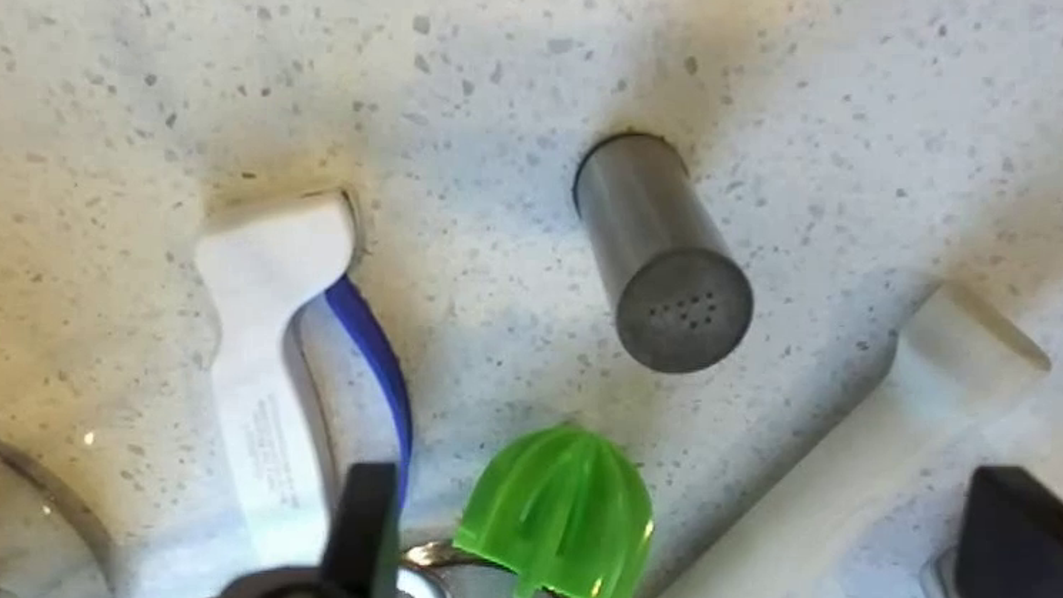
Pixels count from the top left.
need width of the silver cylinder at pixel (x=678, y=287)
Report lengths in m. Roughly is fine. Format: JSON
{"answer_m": 0.03}
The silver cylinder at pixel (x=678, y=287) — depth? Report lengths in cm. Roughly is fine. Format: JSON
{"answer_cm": 23}
